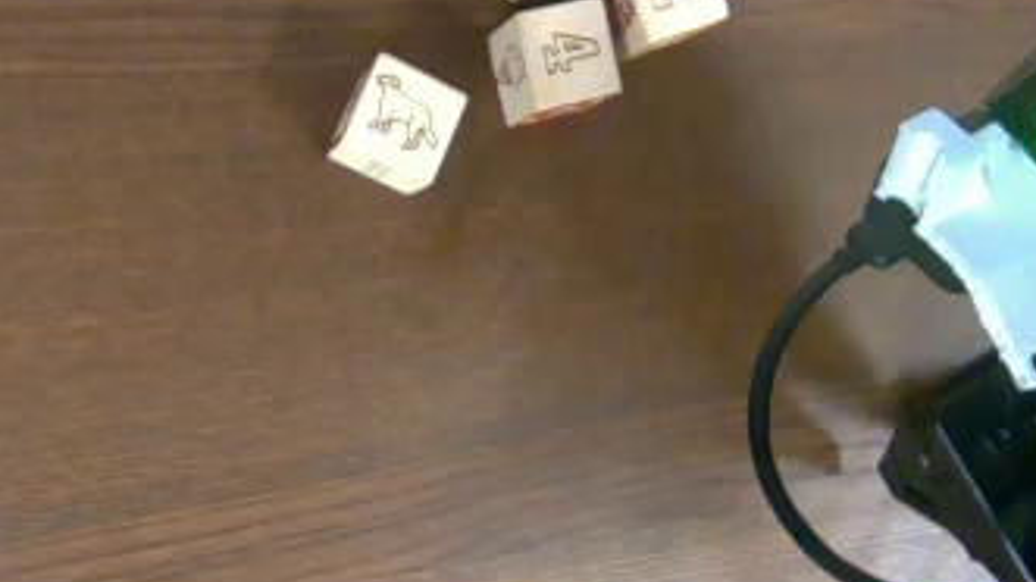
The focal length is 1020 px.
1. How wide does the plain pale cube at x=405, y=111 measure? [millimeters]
Something like 31 millimetres.
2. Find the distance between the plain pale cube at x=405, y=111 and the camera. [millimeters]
Close to 303 millimetres.
